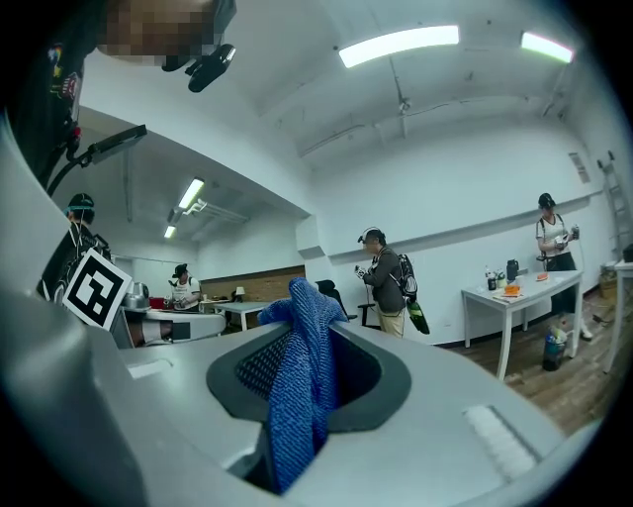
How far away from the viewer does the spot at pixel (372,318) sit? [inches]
about 70.8 in
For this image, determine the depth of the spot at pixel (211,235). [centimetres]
about 434.7 cm
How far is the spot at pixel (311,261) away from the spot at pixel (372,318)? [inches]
about 46.7 in
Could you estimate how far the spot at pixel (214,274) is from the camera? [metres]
about 4.017 m
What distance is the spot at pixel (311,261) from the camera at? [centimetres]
about 227.6 cm
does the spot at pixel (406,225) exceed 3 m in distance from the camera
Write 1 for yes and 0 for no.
0
